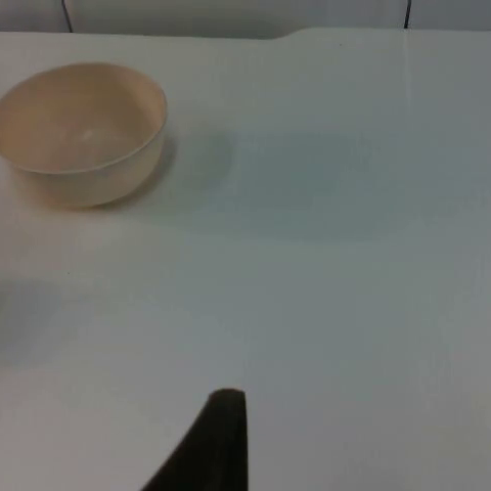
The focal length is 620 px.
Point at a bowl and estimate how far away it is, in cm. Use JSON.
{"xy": [80, 131], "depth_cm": 58.9}
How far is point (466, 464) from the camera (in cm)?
38.9
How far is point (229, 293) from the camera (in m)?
0.481
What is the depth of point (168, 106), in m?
0.637
